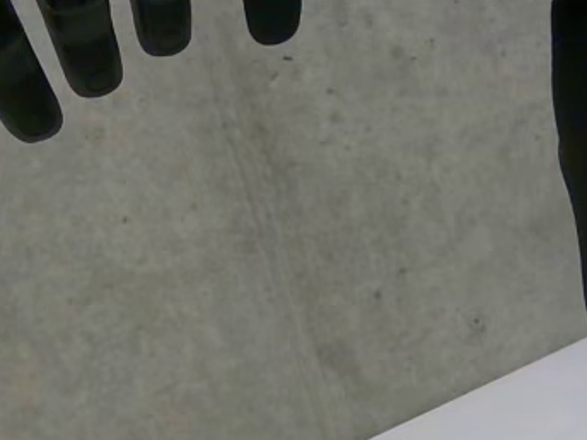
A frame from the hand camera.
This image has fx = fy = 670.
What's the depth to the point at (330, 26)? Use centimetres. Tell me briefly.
About 73.3 cm.
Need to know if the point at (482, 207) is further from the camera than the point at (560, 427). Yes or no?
yes
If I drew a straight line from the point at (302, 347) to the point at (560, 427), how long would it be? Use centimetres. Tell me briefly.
Roughly 27.2 cm in a straight line.
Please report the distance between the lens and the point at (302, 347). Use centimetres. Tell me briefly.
71.9 cm or so.
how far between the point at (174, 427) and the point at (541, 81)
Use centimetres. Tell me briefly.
Just about 58.7 cm.
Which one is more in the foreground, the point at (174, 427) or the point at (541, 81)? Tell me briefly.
The point at (174, 427), by the look of it.
